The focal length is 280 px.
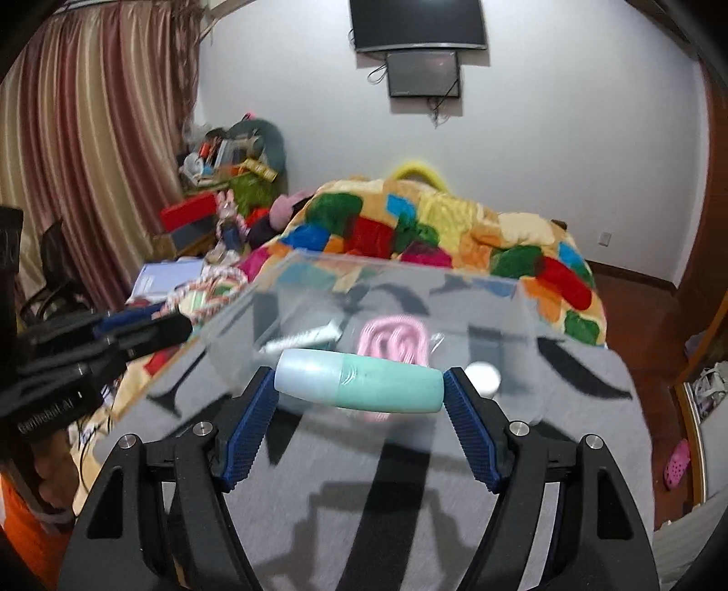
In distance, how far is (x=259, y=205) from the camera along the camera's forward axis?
5.197ft

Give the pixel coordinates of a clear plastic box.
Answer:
(523, 313)

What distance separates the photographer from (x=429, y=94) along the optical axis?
1.170 meters

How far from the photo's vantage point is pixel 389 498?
160mm

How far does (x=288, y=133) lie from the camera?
159.3cm

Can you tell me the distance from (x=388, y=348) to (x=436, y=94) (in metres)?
1.511

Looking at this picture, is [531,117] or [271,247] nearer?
[271,247]

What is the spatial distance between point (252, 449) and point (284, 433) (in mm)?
148

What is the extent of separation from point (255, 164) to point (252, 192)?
204 mm

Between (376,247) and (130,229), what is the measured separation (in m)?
1.561

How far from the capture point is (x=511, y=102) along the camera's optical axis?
1.083 m

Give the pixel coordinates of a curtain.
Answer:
(91, 159)

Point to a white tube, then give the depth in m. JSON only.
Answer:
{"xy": [302, 339], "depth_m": 0.258}

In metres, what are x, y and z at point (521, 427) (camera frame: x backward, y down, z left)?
(-0.068, 0.037, -0.049)

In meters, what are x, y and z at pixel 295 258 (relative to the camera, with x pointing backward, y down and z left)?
(-0.321, -0.051, 0.072)

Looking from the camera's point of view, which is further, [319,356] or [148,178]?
[148,178]

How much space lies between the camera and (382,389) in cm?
10.7

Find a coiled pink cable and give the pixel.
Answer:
(393, 339)

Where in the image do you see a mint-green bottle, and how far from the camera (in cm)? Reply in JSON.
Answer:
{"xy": [364, 384], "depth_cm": 10.8}

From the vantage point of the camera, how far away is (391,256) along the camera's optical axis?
0.755 m

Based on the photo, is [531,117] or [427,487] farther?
[531,117]

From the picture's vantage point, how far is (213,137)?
157.2 cm
